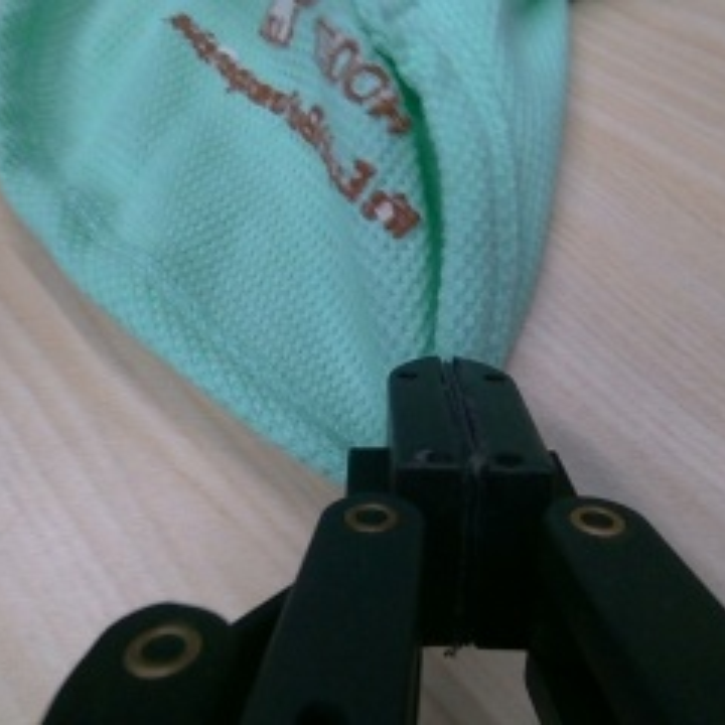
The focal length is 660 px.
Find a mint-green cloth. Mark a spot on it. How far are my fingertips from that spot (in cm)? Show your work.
Where the fingertips would meet: pixel (431, 400), depth ≈ 11.2 cm
Mint-green cloth: pixel (276, 161), depth ≈ 12.3 cm
Forward = object depth - fingertip depth = 12.3 - 11.2 = 1.1 cm
Right of the fingertips ≈ -2.8 cm
Down from the fingertips ≈ -4.4 cm
Straight-line distance = sqrt(forward^2 + right^2 + down^2) = sqrt(1.1^2 + (-2.8)^2 + (-4.4)^2) = 5.3 cm
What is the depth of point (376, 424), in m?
0.10
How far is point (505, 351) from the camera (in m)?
0.11
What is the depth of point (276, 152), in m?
0.12
